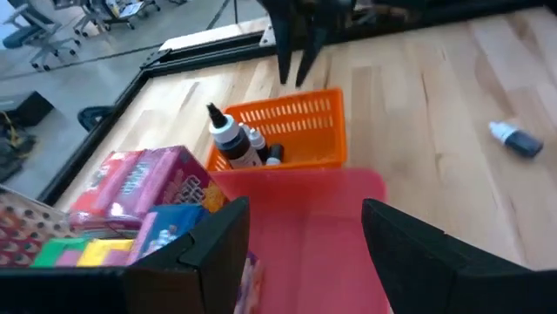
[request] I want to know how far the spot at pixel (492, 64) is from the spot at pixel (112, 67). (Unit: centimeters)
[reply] 342.5
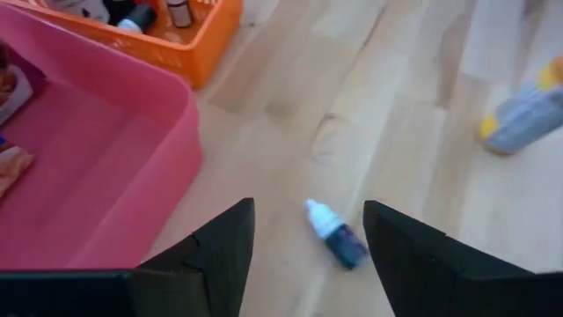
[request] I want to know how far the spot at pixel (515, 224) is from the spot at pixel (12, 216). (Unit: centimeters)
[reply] 33.6
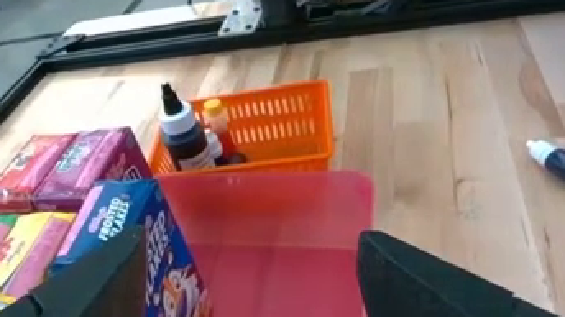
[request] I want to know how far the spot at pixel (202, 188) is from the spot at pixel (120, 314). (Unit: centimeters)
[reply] 32.0
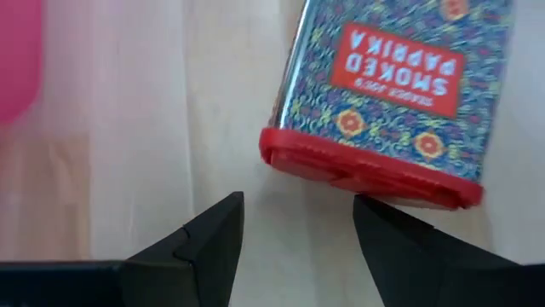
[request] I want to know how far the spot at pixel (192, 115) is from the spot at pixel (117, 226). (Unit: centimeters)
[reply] 5.5
